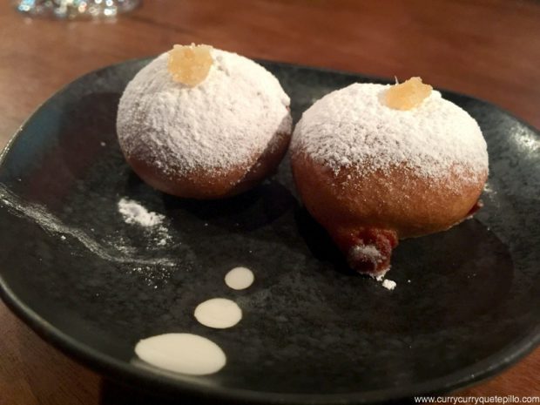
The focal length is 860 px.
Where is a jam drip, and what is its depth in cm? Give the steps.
Position in the image: (367, 249)
Opposite edges: (334, 239), (391, 254)
Apparent size = √((391 − 334)² + (254 − 239)²) = 59 px
True size ≈ 1.9 cm
Distance = focal length × true size ÷ apparent size = 860 × 1.9 ÷ 59 = 27.7 cm
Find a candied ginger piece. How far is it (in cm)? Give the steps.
Position in the image: (190, 64)
Opposite edges: (169, 71), (211, 56)
Apparent size = √((211 − 169)² + (71 − 56)²) = 45 px
True size ≈ 1.5 cm
Distance = focal length × true size ÷ apparent size = 860 × 1.5 ÷ 45 = 28.7 cm
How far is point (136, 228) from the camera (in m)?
0.29
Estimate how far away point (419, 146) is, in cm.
26.6
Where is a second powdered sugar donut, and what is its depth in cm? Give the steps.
Position in the image: (387, 166)
Opposite edges: (296, 184), (484, 147)
Apparent size = √((484 − 296)² + (184 − 147)²) = 192 px
True size ≈ 6.1 cm
Distance = focal length × true size ÷ apparent size = 860 × 6.1 ÷ 192 = 27.3 cm
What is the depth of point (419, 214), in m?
0.27
